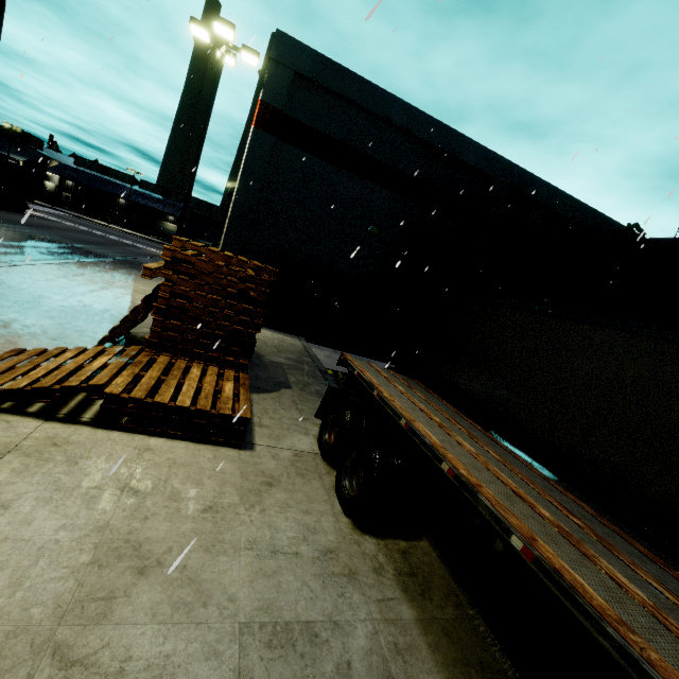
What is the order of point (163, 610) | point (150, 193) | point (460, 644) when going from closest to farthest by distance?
point (163, 610) → point (460, 644) → point (150, 193)

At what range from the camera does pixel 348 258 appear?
50.9ft

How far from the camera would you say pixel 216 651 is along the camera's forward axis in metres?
2.53

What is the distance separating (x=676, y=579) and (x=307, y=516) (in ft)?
12.1

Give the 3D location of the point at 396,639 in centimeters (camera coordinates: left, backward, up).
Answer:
(-51, -307, -271)

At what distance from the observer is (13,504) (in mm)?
3129

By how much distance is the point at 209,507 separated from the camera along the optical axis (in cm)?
387

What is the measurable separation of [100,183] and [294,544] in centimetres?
8403

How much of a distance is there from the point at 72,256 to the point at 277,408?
1813cm

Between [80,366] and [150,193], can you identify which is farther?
[150,193]

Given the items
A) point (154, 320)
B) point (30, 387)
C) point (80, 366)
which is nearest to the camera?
point (30, 387)

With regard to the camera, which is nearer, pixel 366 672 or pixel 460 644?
pixel 366 672

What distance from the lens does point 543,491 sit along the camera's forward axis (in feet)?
12.9

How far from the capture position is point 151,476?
13.2ft

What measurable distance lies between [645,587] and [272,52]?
1680cm

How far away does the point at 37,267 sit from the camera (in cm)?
1206

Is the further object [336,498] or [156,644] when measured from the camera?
[336,498]

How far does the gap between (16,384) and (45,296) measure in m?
6.55

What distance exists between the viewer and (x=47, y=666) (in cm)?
215

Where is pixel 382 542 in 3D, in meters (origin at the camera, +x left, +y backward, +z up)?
(-0.54, -4.23, -2.53)

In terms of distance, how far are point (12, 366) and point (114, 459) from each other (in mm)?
2450

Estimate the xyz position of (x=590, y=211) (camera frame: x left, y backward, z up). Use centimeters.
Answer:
(-1340, -1812, 683)

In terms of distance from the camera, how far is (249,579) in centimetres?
317
